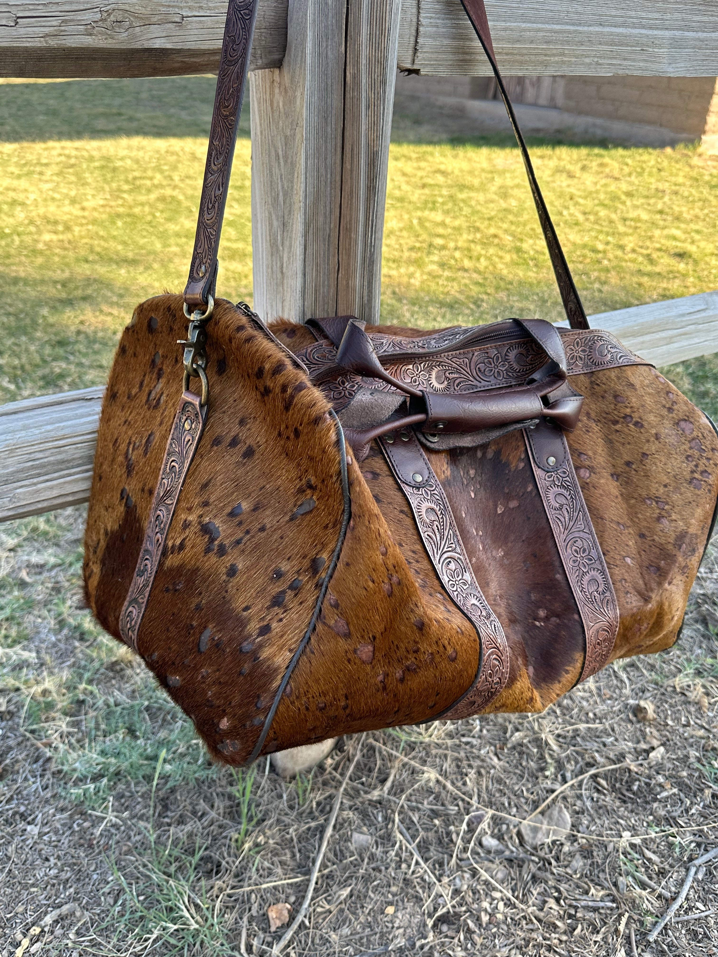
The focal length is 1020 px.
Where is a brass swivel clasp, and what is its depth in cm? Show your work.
Pixel: (196, 349)
Opposite edges: (202, 405), (208, 296)
Size in pixels = sqrt((208 - 202)**2 + (405 - 296)**2) = 109 px
Real size ~ 8.1 cm
Depth = focal length * real size / size in pixels = 1020 * 8.1 / 109 = 75.8 cm
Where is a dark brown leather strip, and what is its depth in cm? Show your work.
Pixel: (470, 364)
Opposite edges: (312, 378), (648, 364)
Size in pixels = sqrt((648 - 312)**2 + (378 - 364)**2) = 336 px
Real size ~ 28.8 cm
Depth = focal length * real size / size in pixels = 1020 * 28.8 / 336 = 87.4 cm
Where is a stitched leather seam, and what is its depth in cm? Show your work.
Pixel: (319, 596)
Opposite edges: (250, 763), (339, 421)
Size in pixels = sqrt((339 - 250)**2 + (763 - 421)**2) = 353 px
Real size ~ 24.5 cm
Depth = focal length * real size / size in pixels = 1020 * 24.5 / 353 = 70.8 cm
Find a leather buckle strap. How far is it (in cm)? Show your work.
Pixel: (449, 566)
Opposite edges: (403, 432), (495, 696)
Size in pixels = sqrt((495 - 403)**2 + (696 - 432)**2) = 280 px
Real size ~ 22.0 cm
Depth = focal length * real size / size in pixels = 1020 * 22.0 / 280 = 80.1 cm
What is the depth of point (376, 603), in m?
0.72
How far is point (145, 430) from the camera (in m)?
0.81
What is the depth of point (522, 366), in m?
0.90
